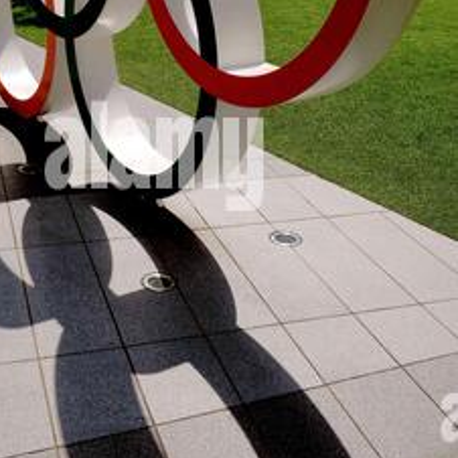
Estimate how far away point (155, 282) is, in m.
7.62
